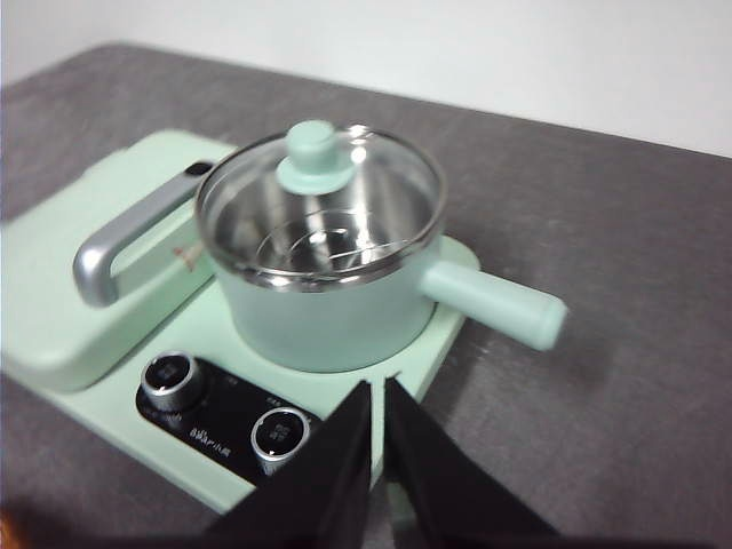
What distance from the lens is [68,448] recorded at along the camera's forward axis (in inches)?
14.43

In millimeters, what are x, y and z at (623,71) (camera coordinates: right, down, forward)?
(282, -229, 588)

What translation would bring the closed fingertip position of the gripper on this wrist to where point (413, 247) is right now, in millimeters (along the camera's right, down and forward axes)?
(21, -44, 169)

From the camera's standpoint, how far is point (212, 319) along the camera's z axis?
0.375 m

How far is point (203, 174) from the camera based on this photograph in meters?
0.380

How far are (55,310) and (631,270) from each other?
460 mm

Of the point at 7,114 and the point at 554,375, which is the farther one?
the point at 7,114

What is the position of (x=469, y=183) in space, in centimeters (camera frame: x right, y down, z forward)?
(10.6, -10.0, 57.7)

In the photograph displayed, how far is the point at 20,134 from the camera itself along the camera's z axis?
704mm

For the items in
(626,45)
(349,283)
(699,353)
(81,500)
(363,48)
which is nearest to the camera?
(349,283)

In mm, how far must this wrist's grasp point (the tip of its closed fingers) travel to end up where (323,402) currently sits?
210

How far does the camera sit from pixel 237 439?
0.998 feet

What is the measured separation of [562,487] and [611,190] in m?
0.343

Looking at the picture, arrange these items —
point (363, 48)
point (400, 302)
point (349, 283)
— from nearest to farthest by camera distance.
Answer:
point (349, 283), point (400, 302), point (363, 48)

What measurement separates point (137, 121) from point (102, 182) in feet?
1.030

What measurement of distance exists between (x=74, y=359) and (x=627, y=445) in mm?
363

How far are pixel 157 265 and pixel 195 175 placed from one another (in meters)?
0.071

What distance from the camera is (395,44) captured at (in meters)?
0.705

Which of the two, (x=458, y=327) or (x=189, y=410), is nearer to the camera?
(x=189, y=410)

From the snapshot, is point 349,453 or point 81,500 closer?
point 349,453

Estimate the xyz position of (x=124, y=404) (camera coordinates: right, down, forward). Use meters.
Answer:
(-0.157, 0.083, 0.325)

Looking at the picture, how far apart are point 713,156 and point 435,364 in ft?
1.529

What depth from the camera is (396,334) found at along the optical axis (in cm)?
33.2

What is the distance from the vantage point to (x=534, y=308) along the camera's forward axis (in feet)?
0.930

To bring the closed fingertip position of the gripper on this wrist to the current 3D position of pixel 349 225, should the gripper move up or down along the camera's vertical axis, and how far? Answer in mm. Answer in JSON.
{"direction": "up", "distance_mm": 65}

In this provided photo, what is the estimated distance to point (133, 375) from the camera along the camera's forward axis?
1.117ft

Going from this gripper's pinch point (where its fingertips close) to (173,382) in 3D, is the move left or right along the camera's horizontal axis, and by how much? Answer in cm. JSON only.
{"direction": "left", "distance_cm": 12.3}
